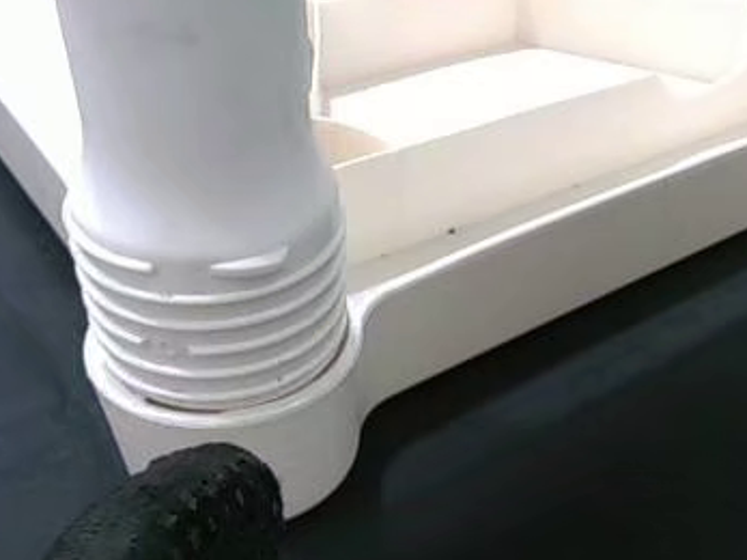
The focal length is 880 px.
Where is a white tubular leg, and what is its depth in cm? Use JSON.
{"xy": [205, 212], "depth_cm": 14.1}
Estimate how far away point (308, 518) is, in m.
0.19
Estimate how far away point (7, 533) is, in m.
0.19
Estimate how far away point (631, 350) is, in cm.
24.1
